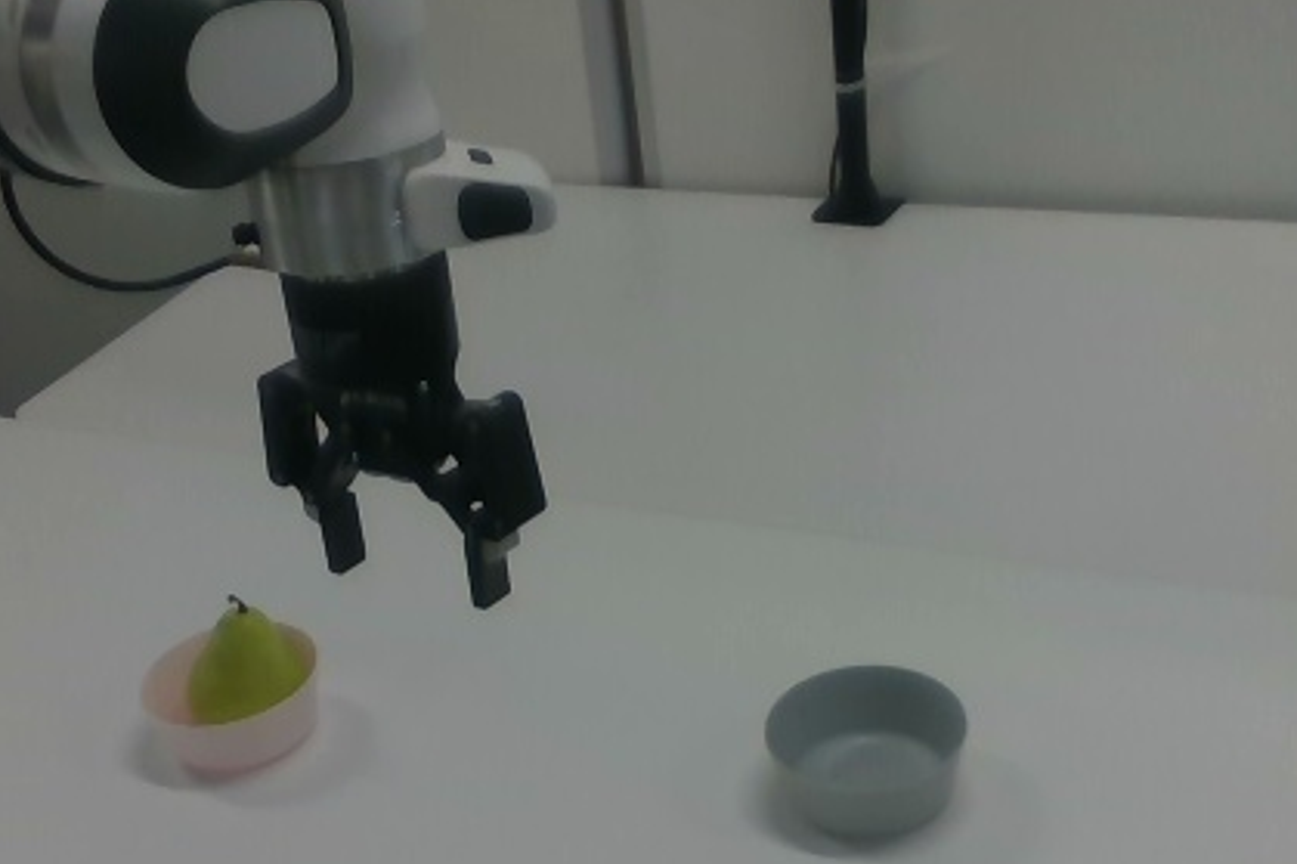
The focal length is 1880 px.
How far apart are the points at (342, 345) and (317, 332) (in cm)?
1.3
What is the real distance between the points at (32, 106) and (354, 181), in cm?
13.2
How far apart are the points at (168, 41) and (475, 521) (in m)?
0.259
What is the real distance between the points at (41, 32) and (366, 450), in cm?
24.8
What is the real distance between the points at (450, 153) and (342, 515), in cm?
19.9
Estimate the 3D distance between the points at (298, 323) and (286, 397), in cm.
7.5
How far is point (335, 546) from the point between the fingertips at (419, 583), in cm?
4.7
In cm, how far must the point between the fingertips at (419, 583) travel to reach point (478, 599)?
4.8
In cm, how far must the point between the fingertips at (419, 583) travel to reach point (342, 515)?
5.3
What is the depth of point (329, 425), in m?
0.868
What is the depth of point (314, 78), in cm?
72.2
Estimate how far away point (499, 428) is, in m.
0.828
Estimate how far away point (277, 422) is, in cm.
90.0
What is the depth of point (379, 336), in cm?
81.4
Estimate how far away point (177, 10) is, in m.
0.678
